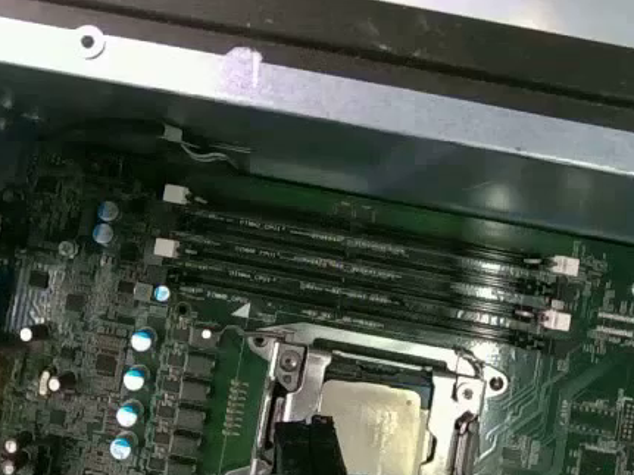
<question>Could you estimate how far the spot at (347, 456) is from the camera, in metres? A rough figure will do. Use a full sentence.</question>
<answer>From the viewpoint of this photo, the spot at (347, 456) is 0.22 metres away.</answer>
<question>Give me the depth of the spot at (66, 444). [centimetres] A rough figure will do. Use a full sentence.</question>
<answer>In this image, the depth of the spot at (66, 444) is roughly 22 centimetres.</answer>
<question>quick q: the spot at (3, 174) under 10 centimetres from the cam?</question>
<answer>no</answer>
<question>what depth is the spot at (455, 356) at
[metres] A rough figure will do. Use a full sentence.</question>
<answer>From where the picture was taken, the spot at (455, 356) is about 0.23 metres away.</answer>
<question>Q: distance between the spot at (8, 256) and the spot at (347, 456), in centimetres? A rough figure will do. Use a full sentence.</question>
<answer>Taking depth into account, the spot at (8, 256) and the spot at (347, 456) are 15 centimetres apart.</answer>
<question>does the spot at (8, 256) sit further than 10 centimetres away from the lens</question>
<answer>yes</answer>
